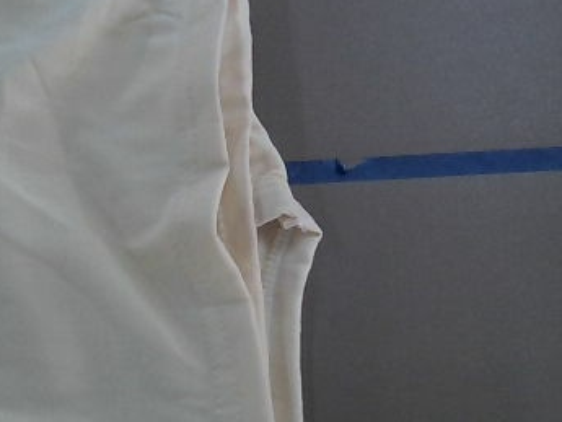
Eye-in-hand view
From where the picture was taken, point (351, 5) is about 32.4cm away.
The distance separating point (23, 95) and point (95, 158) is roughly 4.1cm.
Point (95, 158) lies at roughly 29.3cm from the camera.
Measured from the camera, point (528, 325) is 26.6cm away.
